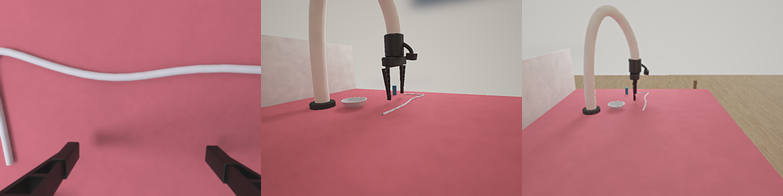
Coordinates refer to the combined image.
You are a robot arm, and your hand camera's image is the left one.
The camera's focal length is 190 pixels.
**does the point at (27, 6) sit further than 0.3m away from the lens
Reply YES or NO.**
NO

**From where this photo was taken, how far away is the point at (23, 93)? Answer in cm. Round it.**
around 16cm

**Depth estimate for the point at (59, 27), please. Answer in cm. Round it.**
around 15cm

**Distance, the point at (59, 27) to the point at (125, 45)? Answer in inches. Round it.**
around 2in

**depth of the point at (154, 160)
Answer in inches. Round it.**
around 7in

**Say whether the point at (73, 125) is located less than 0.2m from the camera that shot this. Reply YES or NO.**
YES

